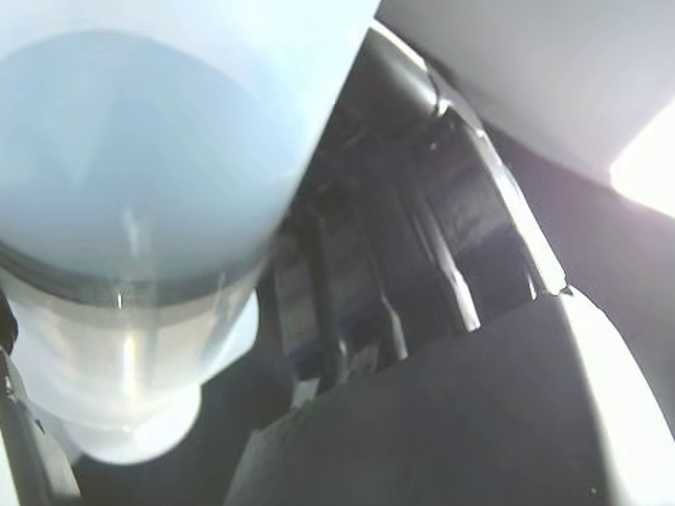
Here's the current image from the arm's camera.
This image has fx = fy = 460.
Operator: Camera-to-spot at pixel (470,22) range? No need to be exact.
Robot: approx. 18 inches
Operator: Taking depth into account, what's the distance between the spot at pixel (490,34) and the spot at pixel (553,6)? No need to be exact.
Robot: approx. 2 inches
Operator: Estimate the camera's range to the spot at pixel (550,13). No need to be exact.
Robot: approx. 17 inches
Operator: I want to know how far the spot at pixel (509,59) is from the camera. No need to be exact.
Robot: approx. 18 inches
